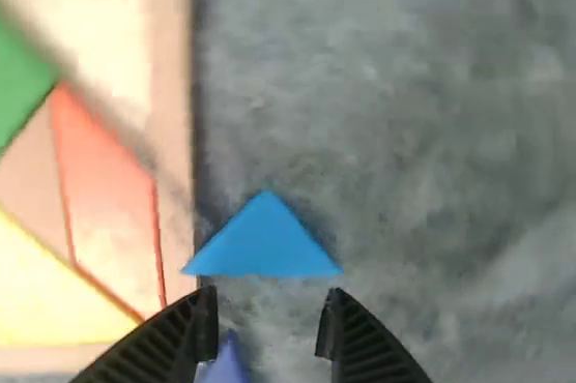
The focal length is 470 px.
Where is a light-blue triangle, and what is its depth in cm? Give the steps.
Location: (263, 241)
Edges: (262, 275), (264, 191)
Size in pixels = √((264 − 262)² + (275 − 191)²) = 84 px
Actual size ≈ 2.5 cm
Depth = focal length × actual size ÷ size in pixels = 470 × 2.5 ÷ 84 = 14.0 cm
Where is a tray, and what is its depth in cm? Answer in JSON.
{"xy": [170, 105], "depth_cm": 12.9}
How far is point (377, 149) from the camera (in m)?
0.138
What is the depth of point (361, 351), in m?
0.103
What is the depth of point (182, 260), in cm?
13.8
